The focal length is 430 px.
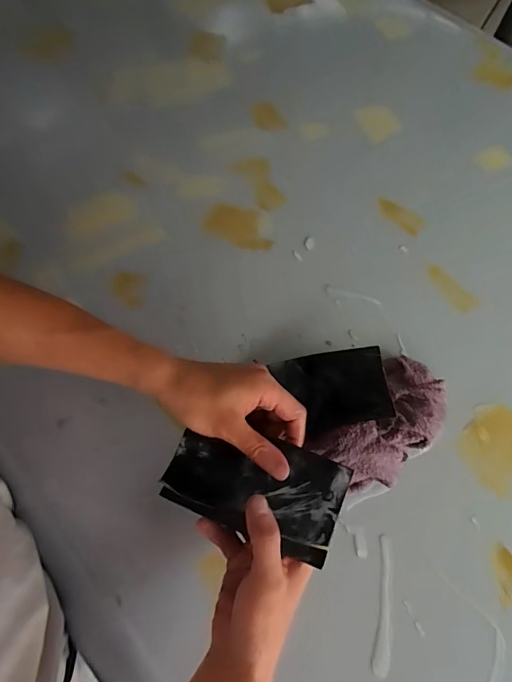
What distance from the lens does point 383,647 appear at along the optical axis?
382mm

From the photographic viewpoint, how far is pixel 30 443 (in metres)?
0.437

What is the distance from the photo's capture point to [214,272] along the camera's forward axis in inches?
20.20

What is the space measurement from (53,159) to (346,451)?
1.086 m

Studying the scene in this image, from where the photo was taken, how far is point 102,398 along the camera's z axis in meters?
0.453

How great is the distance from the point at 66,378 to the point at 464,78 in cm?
87.3

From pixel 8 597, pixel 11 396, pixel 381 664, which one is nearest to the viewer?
pixel 8 597

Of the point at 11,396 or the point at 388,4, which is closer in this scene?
the point at 11,396

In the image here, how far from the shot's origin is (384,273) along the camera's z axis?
1.655 feet

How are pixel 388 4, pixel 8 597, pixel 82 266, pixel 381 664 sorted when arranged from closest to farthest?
pixel 8 597
pixel 381 664
pixel 82 266
pixel 388 4

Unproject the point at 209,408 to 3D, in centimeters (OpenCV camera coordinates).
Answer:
(-3.7, 5.3, 33.4)

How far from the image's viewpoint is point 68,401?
449mm

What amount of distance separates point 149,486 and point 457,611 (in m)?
0.323

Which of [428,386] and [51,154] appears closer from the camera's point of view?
[428,386]

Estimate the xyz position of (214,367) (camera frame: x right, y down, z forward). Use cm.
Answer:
(-3.5, 2.2, 35.6)

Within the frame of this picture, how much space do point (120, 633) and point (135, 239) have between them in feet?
1.329

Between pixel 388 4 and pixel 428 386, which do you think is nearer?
pixel 428 386

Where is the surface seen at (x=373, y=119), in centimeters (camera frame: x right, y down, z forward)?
(16.8, -31.6, 60.7)

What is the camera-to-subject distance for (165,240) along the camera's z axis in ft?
1.681

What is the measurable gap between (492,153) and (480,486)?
0.525 meters

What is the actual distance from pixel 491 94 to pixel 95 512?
89.3cm

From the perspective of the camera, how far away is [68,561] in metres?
0.407

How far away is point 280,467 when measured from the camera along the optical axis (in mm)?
330
